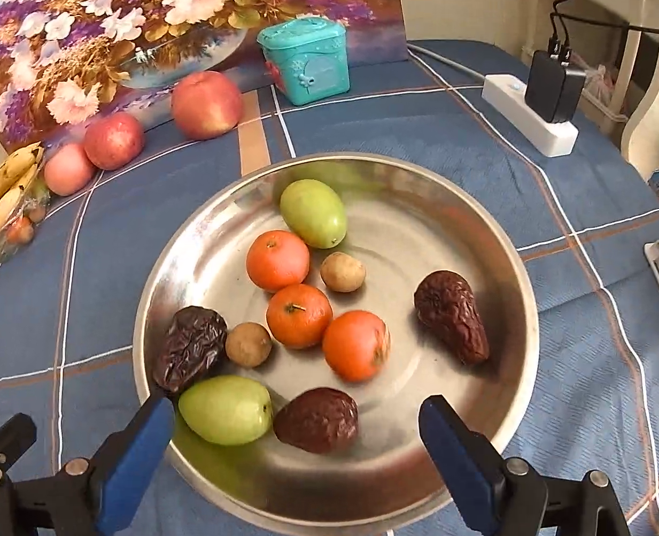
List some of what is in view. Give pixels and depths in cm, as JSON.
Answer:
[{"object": "steel bowl", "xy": [517, 347], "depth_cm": 14.8}]

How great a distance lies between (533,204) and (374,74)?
24.7cm

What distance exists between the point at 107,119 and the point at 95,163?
57mm

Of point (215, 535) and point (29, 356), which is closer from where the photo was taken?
point (215, 535)

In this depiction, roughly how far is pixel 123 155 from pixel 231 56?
0.175 meters

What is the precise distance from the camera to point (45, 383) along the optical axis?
19.2 centimetres

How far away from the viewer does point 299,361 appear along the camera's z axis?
186mm

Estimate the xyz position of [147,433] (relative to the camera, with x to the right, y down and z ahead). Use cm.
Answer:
(-5.3, 4.7, 7.6)

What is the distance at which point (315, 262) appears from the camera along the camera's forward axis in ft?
0.716

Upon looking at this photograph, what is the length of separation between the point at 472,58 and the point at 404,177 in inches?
13.11

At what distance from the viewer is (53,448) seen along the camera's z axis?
0.528ft

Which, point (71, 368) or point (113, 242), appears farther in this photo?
point (113, 242)

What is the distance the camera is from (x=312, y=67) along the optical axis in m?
0.292

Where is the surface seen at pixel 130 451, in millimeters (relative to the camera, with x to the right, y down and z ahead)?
(-52, 48, 65)

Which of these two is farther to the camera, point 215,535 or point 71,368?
point 71,368

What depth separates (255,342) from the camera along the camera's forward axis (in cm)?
17.5

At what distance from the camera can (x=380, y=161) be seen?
0.719 feet

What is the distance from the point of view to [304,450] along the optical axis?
142 millimetres
